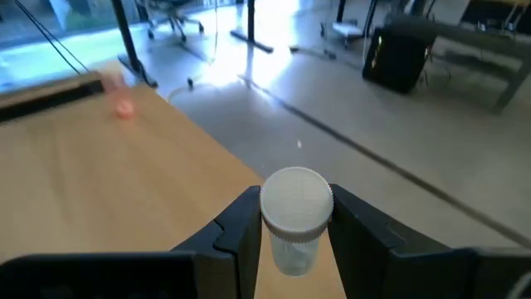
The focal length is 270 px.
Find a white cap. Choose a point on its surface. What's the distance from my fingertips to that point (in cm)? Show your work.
Where the fingertips would meet: at (297, 196), depth ≈ 10.9 cm
White cap: at (295, 192), depth ≈ 9.2 cm
Forward = object depth - fingertip depth = 9.2 - 10.9 = -1.7 cm
Right of the fingertips ≈ -0.2 cm
Down from the fingertips ≈ -0.4 cm
Straight-line distance = sqrt(forward^2 + right^2 + down^2) = sqrt((-1.7)^2 + (-0.2)^2 + (-0.4)^2) = 1.8 cm
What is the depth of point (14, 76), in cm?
228.5
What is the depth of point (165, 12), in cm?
299.7
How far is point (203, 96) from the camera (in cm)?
218.5
